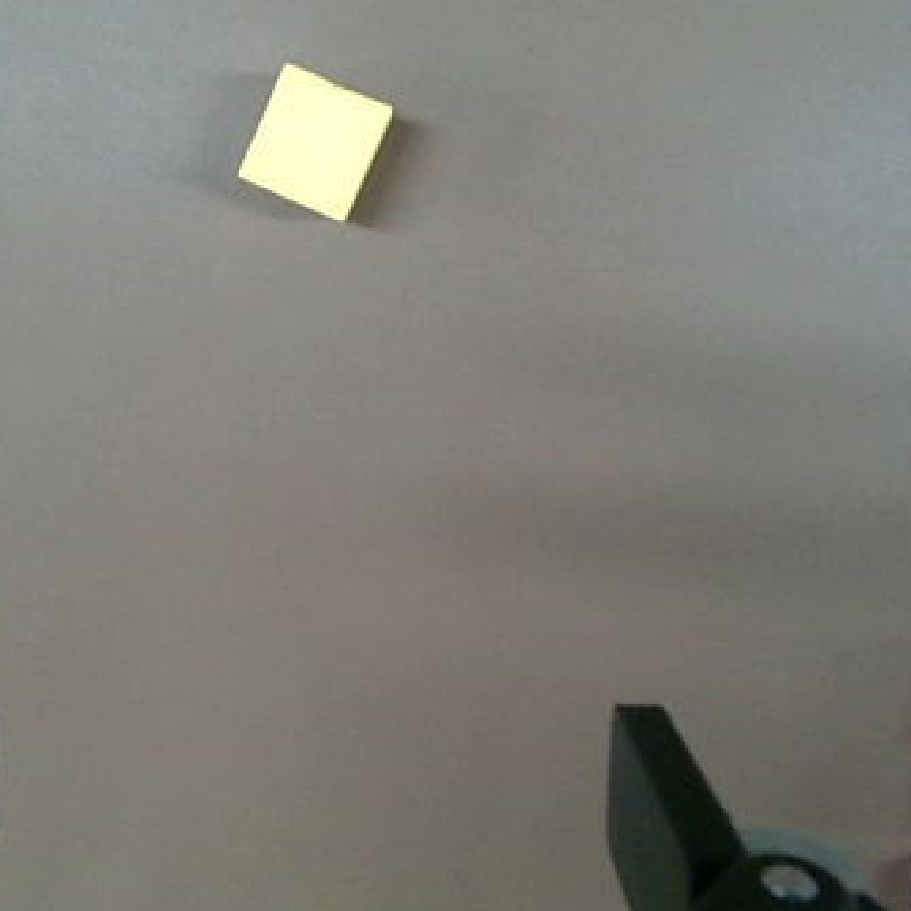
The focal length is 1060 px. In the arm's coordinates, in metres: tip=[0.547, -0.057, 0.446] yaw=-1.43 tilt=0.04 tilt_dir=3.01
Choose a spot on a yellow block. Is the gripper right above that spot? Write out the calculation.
Yellow block: pixel (319, 134)
Where the gripper would land: (358, 374)
Gap right in the picture: about -0.016 m
Gap up in the picture: about 0.131 m
Picture right, in the arm's axes = (cos(yaw), sin(yaw)) = (cos(-1.43), sin(-1.43)) = (0.140, -0.990)
Picture up, in the arm's axes = (-sin(yaw), cos(yaw)) = (0.990, 0.140)
Move = gap right * picture right + gap up * picture up = -0.016 * (0.140, -0.990) + 0.131 * (0.990, 0.140) = (0.127, 0.034) m
New position = tip + move = (0.547, -0.057) + (0.127, 0.034) = (0.674, -0.023) m
Distance to move = sqrt(0.127^2 + 0.034^2) = 0.131 m
Lined up (within 0.02 m)? 0.131 >= 0.02, so no
